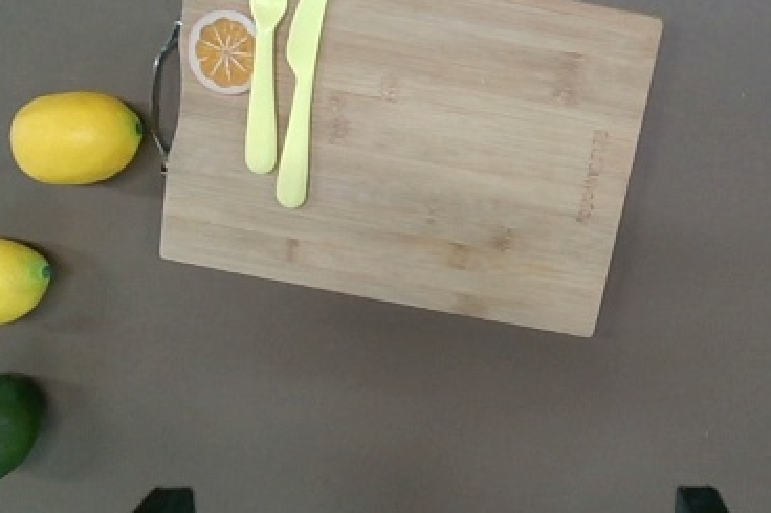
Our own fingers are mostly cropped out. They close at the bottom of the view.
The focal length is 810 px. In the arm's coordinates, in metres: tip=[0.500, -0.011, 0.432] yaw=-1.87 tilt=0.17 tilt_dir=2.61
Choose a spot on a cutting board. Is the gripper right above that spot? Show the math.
Cutting board: at (478, 105)
Where the gripper would land: (496, 134)
Gap right in the picture ≈ -0.012 m
Gap up in the picture ≈ 0.021 m
Picture right, in the arm's axes = (cos(yaw), sin(yaw)) = (cos(-1.87), sin(-1.87)) = (-0.295, -0.956)
Picture up, in the arm's axes = (-sin(yaw), cos(yaw)) = (0.956, -0.295)
Move = gap right · picture right + gap up · picture up = -0.012 · (-0.295, -0.956) + 0.021 · (0.956, -0.295) = (0.024, 0.005) m
Goal = tip + move = (0.500, -0.011) + (0.024, 0.005) = (0.524, -0.006) m
Length of the move = √(0.024² + 0.005²) = 0.025 m
Lined up (within 0.02 m)? 0.025 ≥ 0.02, so no
